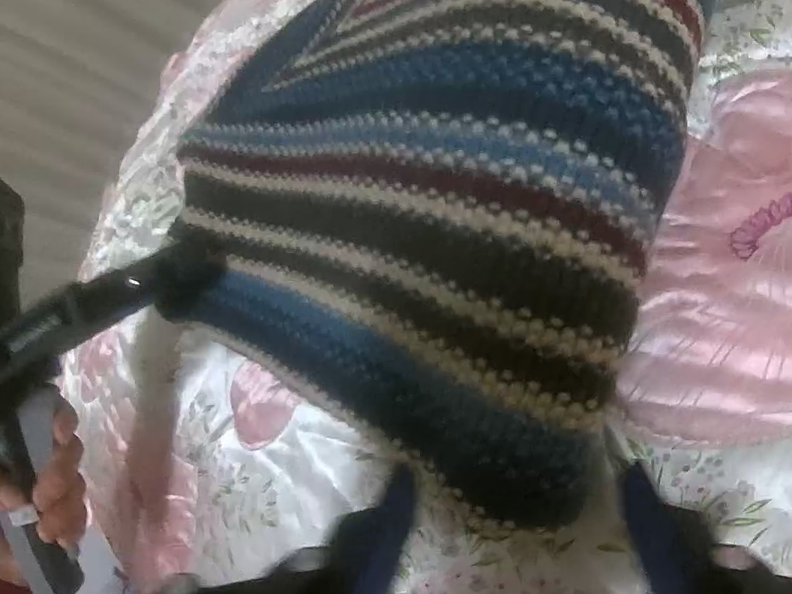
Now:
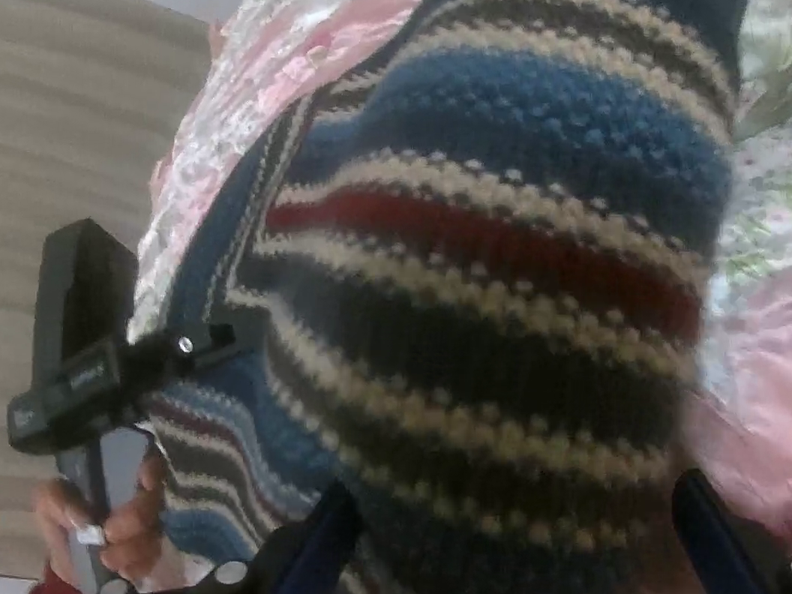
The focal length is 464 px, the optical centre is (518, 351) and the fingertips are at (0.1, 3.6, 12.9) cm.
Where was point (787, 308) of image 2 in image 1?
[754, 89]
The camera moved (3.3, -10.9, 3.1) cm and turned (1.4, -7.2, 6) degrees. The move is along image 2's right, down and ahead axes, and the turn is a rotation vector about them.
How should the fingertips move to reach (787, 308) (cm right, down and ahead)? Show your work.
Match in image 1: (754, 89)
Lens distortion: too large to triangulate
Depth by eye ~ 11.6 cm
Right of the camera ~ 7.7 cm
Down from the camera ~ -1.2 cm
Offset = (right, down, depth) - fingertips = (7.7, -1.2, 11.6) - (0.1, 3.6, 12.9) = (7.6, -4.8, -1.3) cm
Would closing now pinch that exact spot? no
